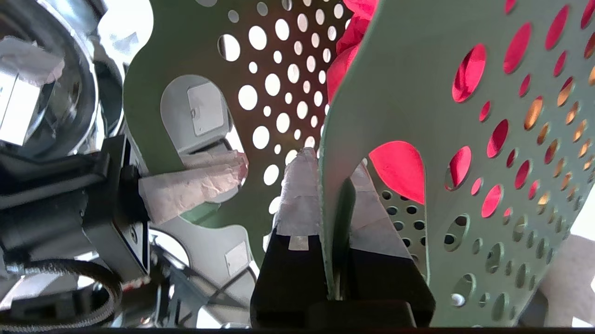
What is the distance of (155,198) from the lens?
184mm

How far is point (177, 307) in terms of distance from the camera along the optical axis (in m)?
0.565

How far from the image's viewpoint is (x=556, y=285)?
53.9cm

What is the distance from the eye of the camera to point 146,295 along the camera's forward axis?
0.560m
